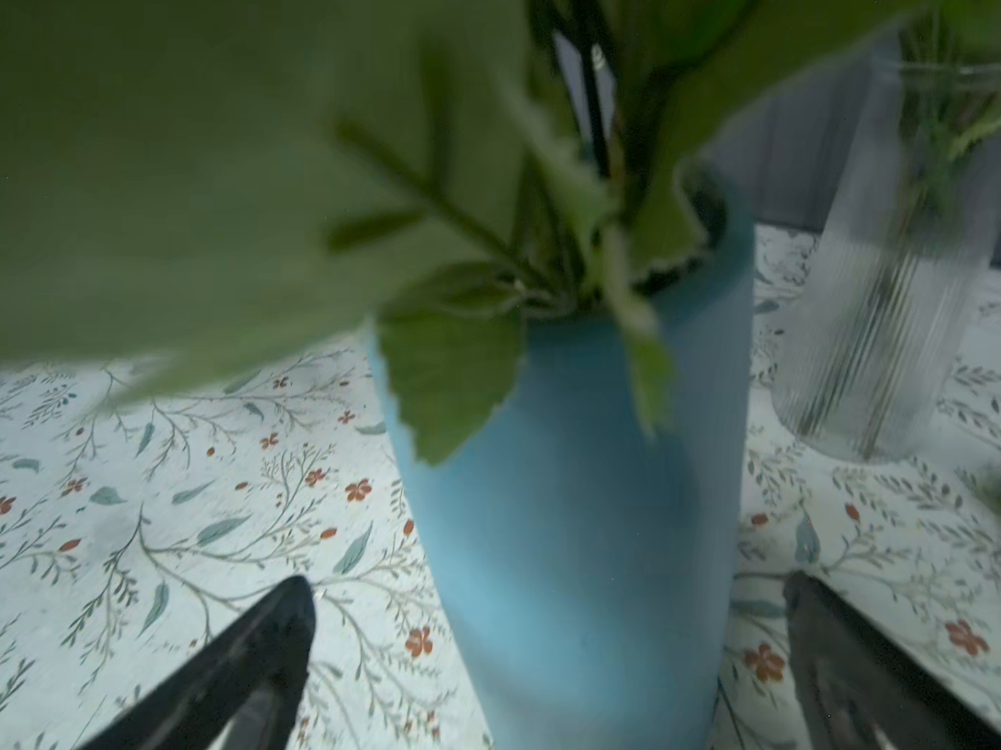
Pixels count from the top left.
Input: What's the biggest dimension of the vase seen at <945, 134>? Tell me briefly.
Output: A ruler laid along the vase seen at <945, 134> would read about 19.1 centimeters.
